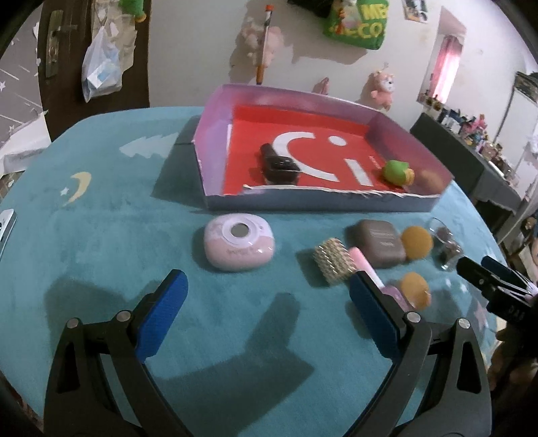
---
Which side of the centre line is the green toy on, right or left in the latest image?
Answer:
Right
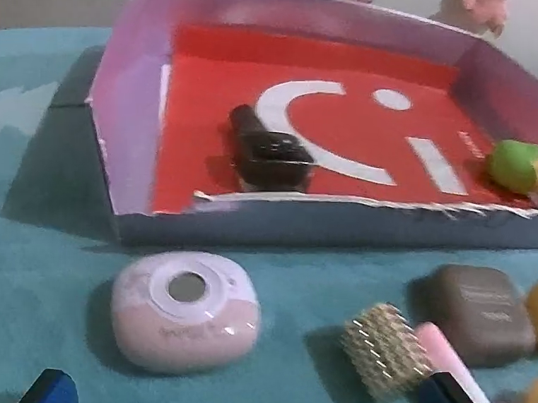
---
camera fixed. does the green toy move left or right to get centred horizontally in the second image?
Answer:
Left
